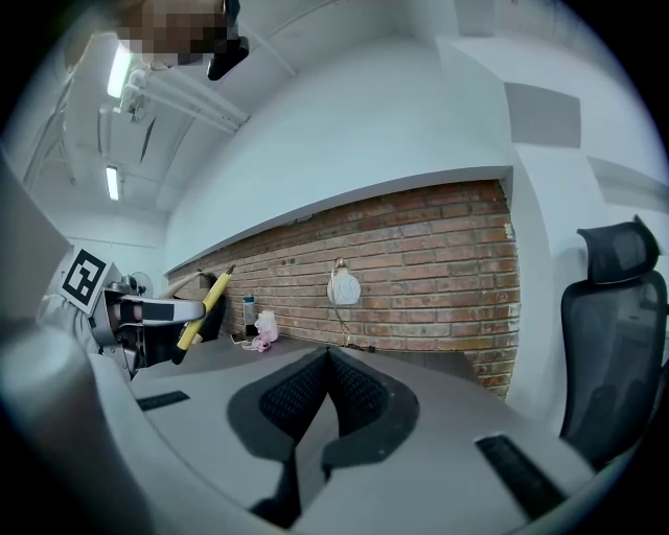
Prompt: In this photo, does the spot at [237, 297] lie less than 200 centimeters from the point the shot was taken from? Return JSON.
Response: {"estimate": true}

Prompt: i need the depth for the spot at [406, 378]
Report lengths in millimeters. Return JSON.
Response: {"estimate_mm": 394}

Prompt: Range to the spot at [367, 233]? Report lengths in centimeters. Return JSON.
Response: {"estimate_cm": 68.3}

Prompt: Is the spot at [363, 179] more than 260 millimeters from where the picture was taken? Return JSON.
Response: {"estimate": true}

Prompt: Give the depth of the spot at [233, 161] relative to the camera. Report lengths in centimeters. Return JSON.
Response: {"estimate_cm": 111.1}

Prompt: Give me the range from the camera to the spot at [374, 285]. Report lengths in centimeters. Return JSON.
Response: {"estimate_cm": 65.6}

